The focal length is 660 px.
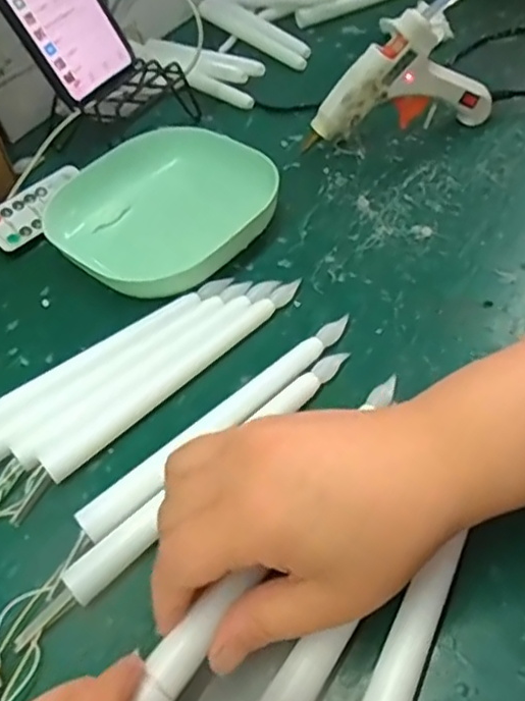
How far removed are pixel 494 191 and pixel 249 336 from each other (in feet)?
0.651

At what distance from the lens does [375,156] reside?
0.483 m

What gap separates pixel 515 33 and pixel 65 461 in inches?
20.26

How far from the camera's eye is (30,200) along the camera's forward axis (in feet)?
1.594

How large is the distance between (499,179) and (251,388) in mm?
238

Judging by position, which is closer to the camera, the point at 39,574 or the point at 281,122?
the point at 39,574

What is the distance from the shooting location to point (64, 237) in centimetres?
44.7

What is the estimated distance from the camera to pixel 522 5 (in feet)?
1.943

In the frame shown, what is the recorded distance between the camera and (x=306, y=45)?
58.4 cm

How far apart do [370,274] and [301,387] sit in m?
0.097

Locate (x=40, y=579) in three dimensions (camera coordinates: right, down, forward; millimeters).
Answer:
(-102, 105, 321)

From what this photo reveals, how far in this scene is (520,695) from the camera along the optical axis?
0.858 feet

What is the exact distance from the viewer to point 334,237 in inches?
17.05

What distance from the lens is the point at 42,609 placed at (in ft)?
1.009

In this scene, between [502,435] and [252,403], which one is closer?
[502,435]

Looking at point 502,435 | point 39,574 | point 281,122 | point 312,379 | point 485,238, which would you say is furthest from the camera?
point 281,122

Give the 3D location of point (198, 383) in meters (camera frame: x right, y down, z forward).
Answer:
(-0.036, 0.018, 0.378)

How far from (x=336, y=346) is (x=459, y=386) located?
112 mm

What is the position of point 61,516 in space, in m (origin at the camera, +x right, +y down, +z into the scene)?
(-0.098, 0.080, 0.337)

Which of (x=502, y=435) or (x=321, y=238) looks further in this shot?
(x=321, y=238)

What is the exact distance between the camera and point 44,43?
476 mm

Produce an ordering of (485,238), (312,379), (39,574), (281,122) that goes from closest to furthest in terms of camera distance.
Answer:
(39,574) < (312,379) < (485,238) < (281,122)

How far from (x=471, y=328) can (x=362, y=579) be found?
181 millimetres
